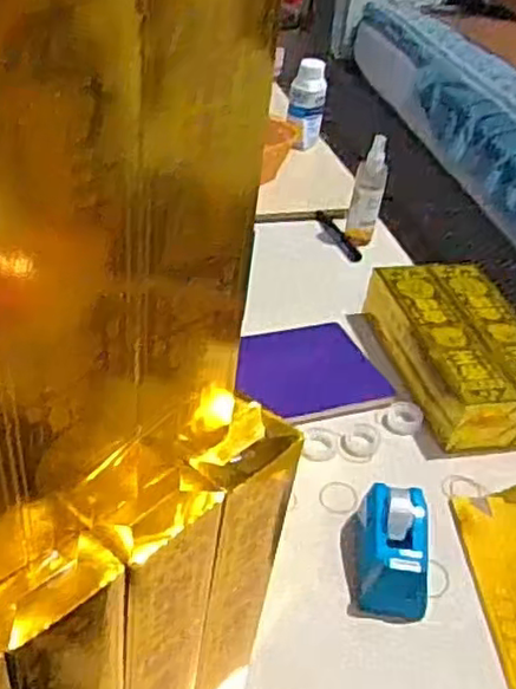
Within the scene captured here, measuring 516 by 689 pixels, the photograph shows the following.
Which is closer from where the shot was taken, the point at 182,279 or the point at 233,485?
the point at 182,279

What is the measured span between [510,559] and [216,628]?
0.34 m

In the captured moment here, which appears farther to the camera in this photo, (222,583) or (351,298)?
(351,298)

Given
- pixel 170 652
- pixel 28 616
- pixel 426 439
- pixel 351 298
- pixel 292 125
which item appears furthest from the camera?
pixel 292 125

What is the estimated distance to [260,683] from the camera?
0.59 m

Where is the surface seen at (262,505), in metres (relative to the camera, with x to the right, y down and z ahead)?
(0.002, 0.093, 0.438)

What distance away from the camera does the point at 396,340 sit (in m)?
0.91

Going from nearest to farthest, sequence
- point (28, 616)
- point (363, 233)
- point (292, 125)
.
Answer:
point (28, 616), point (363, 233), point (292, 125)

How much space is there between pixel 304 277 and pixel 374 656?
1.707 feet

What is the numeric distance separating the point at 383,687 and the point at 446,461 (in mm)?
261

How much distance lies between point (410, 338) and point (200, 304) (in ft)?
1.89

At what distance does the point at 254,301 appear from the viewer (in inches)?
39.65

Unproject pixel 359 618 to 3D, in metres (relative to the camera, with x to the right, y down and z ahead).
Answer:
(0.086, 0.233, 0.647)

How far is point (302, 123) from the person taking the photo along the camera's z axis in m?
1.35

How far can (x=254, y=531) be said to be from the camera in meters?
0.45

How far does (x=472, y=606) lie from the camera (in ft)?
2.16

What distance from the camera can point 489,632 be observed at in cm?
64.7

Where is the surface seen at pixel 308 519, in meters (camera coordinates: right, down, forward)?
(0.047, 0.164, 0.715)

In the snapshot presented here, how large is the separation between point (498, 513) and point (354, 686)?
0.782ft

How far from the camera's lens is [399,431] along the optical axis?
2.721 feet

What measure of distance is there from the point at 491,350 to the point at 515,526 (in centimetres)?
19.7

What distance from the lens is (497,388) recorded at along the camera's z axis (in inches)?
31.49

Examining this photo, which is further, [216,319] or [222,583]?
[222,583]
